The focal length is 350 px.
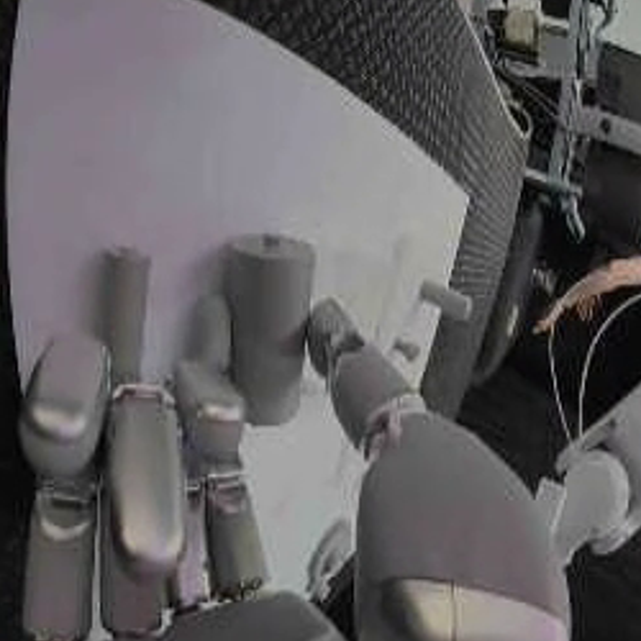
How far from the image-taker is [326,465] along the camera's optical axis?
254 millimetres

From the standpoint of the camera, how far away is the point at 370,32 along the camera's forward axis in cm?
16.8

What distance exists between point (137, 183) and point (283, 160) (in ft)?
0.21

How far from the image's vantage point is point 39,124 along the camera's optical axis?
0.07 m

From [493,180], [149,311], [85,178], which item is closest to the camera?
[85,178]

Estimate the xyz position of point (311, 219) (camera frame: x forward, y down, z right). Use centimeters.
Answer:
(16.8, -4.0, -0.4)

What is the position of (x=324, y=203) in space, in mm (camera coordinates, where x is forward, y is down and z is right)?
(172, -47, 3)

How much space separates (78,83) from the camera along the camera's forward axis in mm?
75

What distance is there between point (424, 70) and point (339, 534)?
1.069 ft

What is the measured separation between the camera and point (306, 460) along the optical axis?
22.6 centimetres

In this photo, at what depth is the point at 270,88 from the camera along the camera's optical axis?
130 millimetres

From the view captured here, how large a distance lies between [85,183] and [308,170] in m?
0.10

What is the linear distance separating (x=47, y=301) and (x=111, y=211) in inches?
1.16

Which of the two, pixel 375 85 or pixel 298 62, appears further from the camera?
pixel 375 85

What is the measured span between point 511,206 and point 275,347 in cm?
61.2

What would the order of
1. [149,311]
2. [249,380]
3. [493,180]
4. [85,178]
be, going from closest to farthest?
[85,178]
[149,311]
[249,380]
[493,180]

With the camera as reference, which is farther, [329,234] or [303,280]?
[329,234]

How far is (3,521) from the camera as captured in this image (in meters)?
0.08

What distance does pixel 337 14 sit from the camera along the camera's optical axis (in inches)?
5.78

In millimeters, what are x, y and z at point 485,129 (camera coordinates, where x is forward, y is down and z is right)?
(365, -180, 192)

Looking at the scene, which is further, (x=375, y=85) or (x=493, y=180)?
(x=493, y=180)

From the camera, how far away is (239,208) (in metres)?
0.13

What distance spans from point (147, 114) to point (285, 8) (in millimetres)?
72
